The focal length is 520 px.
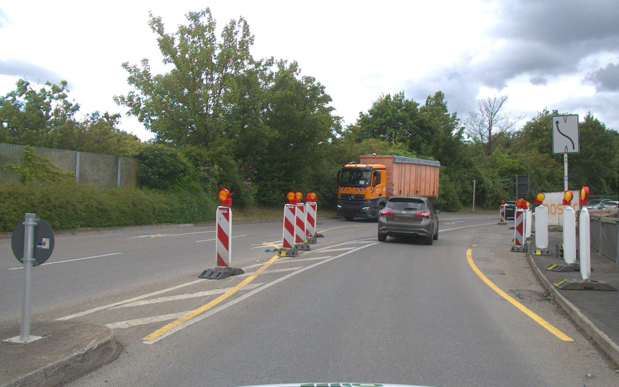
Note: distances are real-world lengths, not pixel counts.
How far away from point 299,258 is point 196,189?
12.1 meters

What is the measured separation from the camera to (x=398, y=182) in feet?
104

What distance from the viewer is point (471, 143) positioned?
199 feet

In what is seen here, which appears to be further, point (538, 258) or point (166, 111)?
point (166, 111)

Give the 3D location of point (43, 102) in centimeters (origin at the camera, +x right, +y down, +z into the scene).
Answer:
(-906, -281, 1738)

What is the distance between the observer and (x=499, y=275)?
33.2 ft

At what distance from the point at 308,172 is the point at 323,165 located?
166 centimetres

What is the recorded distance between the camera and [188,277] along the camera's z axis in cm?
875

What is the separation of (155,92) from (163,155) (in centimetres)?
596

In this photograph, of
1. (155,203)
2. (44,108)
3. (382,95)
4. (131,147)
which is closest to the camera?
(44,108)

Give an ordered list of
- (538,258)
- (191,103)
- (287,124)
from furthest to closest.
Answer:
(287,124) > (191,103) > (538,258)

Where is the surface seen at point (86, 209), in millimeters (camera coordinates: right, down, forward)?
(-7477, 584, 17052)

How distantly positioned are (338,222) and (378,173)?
4.30 meters

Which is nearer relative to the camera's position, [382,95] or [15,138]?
[15,138]

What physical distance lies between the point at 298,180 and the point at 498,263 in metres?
20.9

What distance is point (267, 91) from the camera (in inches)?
1169

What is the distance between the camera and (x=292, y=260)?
1128 centimetres

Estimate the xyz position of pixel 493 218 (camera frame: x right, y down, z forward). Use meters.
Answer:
(13.55, 2.00, 39.39)

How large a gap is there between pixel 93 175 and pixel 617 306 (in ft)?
58.2

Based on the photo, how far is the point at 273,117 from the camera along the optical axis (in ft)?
102

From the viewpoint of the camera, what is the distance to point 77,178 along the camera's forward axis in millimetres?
18445

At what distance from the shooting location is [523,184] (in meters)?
54.4

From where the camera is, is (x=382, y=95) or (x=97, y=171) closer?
(x=97, y=171)
